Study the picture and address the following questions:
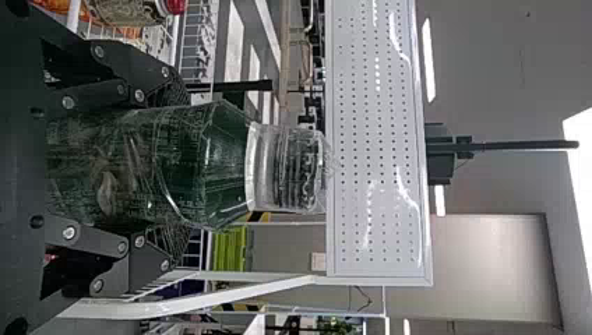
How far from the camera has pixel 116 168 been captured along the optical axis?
0.117 m

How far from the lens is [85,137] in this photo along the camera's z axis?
0.120 m

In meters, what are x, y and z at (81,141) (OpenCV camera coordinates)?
(-0.087, -0.010, 0.120)

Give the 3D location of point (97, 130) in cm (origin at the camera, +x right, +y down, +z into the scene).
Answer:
(-8.1, -1.4, 12.0)

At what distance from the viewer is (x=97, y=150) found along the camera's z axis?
118 millimetres

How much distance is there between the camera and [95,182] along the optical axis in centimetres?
11.9

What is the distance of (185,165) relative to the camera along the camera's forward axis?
0.362 feet

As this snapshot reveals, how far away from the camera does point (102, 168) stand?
118 millimetres

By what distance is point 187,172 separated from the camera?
110mm

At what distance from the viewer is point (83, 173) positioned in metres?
0.120

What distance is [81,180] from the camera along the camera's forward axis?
120 mm
